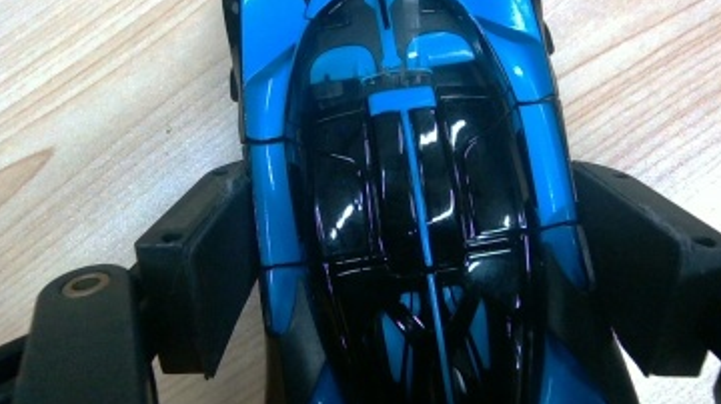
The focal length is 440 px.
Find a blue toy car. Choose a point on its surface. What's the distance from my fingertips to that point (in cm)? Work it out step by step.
Where the fingertips would meet: at (409, 203), depth ~ 11.4 cm
Blue toy car: at (395, 89), depth ~ 7.3 cm
Ahead = object depth - fingertip depth = 7.3 - 11.4 = -4.1 cm
Right of the fingertips ~ -0.6 cm
Down from the fingertips ~ -2.2 cm
Total distance = sqrt(ahead**2 + right**2 + down**2) = sqrt((-4.1)**2 + (-0.6)**2 + (-2.2)**2) = 4.7 cm
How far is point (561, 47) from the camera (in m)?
0.111
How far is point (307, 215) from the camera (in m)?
0.075
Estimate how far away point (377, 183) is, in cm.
7.1
